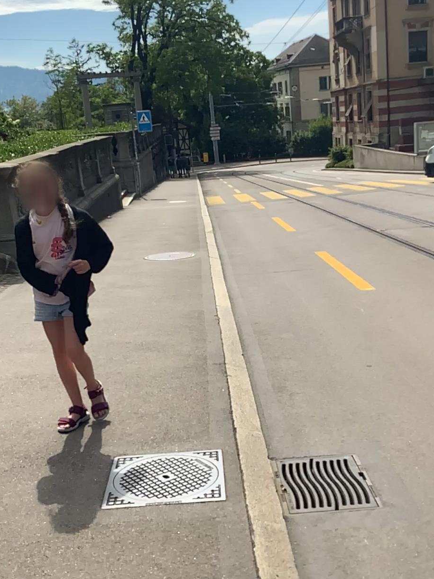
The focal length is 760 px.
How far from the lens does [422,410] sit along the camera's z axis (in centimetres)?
410

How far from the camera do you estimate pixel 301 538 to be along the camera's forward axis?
9.43 feet

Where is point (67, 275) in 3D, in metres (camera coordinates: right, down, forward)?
(-0.75, -0.07, 3.80)

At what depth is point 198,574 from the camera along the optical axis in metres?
2.57

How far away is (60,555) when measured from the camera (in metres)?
2.72

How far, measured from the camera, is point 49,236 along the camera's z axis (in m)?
3.74

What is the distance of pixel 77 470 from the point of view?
3414mm

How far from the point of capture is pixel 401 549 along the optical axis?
277 cm

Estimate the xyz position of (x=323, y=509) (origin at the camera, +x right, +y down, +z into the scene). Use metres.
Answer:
(0.44, 0.91, 3.10)

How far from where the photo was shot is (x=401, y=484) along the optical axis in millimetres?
3275

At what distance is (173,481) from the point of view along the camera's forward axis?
10.8 ft

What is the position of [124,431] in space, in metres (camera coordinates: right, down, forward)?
(-0.49, 0.75, 3.99)
